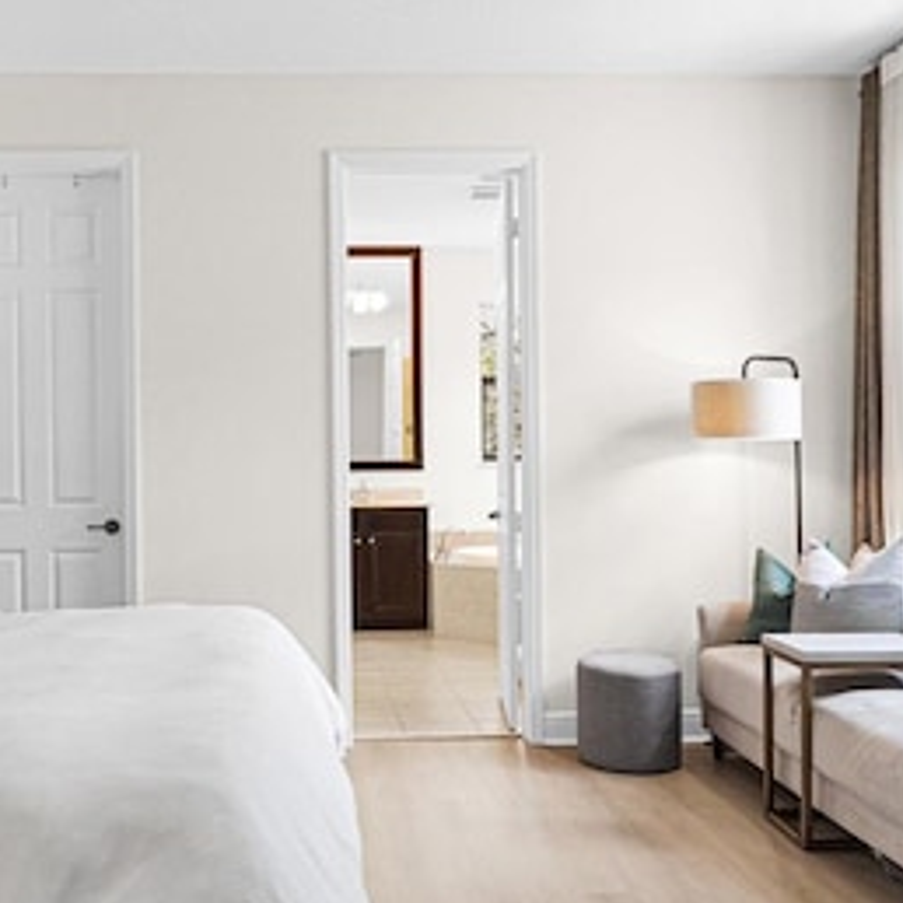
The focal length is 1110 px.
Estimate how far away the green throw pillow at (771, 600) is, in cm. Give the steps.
Endpoints: (768, 550), (758, 641)
Physical size ≈ 33.7 cm
Size in the image = √((768 − 758)² + (641 − 550)²) = 92 px
Depth = focal length × physical size ÷ size in the image = 1110 × 33.7 ÷ 92 = 406.6 cm
